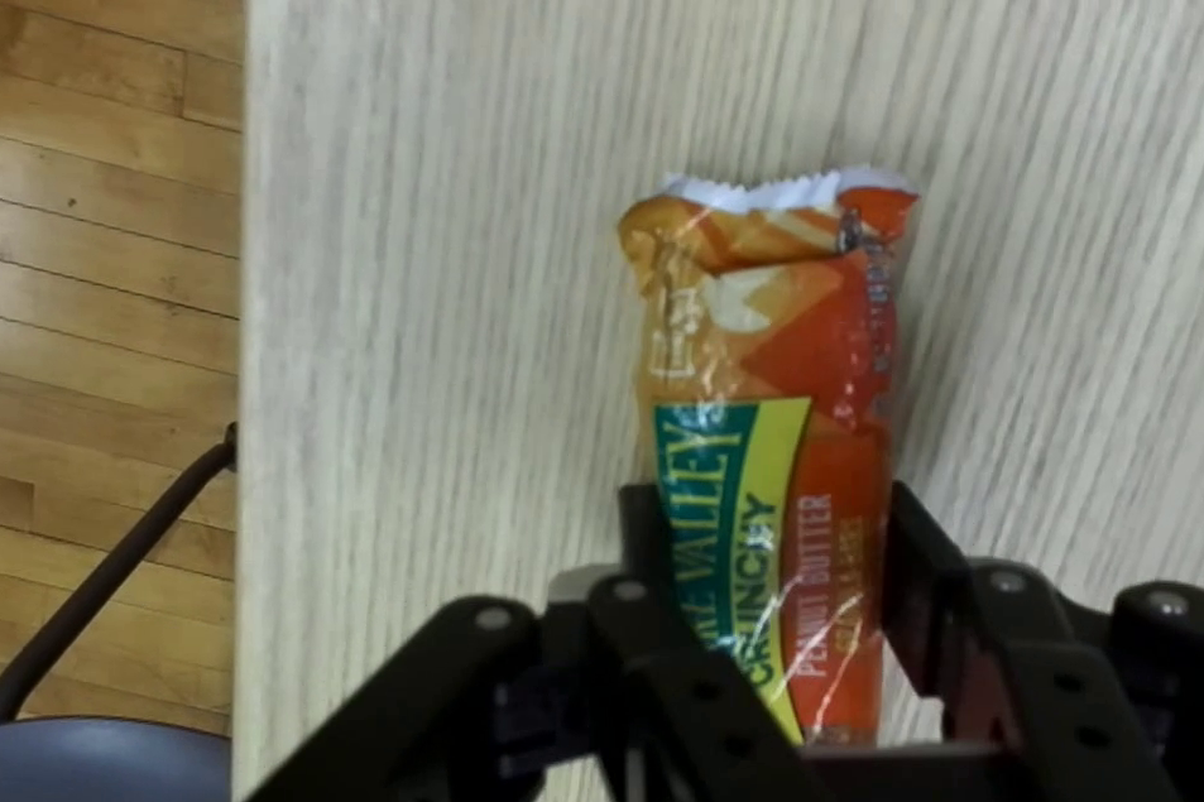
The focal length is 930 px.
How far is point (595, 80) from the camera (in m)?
0.15
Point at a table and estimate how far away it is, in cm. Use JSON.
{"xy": [437, 379], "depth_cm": 17.3}
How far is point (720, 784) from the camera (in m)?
0.08
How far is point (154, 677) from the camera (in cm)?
120.6
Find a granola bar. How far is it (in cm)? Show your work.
Position in the image: (767, 341)
Edges: (643, 442), (889, 460)
Apparent span = √((889 - 643)² + (460 - 442)²) = 247 px
Actual span ≈ 4.0 cm
Distance = focal length · actual span / apparent span = 930 · 4.0 / 247 = 15.1 cm
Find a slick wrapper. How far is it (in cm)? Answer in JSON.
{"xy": [840, 475], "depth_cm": 14.8}
